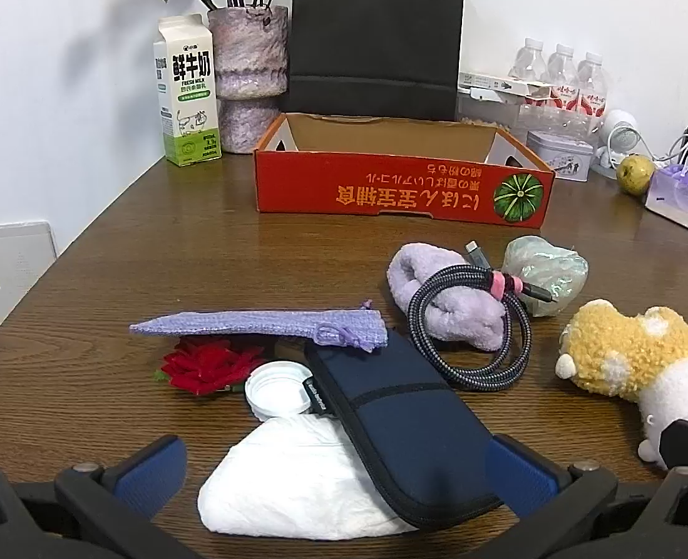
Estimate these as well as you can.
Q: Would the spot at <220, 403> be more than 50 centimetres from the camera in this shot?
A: No
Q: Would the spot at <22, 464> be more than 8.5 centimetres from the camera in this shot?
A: Yes
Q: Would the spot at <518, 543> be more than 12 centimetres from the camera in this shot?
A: No
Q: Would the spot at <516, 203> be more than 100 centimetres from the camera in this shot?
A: No
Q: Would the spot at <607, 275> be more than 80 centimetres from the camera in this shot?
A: No
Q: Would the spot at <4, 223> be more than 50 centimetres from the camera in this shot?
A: Yes
